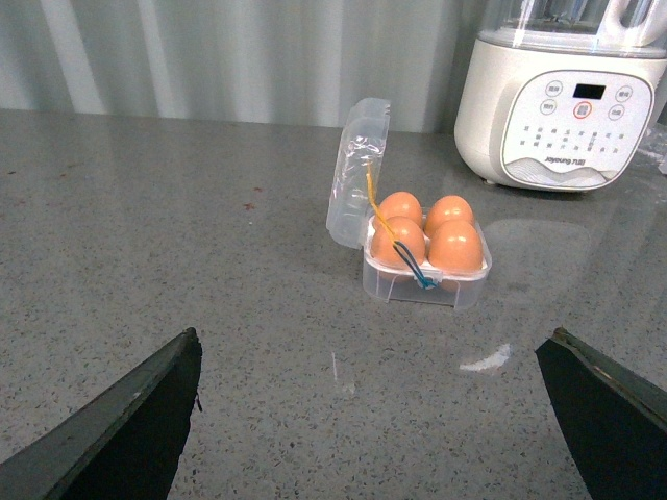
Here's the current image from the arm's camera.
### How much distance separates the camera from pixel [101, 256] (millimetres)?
365

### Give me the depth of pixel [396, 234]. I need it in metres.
0.310

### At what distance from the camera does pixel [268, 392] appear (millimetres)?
252

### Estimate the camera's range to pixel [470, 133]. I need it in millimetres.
532

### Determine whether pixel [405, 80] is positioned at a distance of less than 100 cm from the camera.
Yes

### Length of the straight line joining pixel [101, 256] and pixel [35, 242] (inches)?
2.8

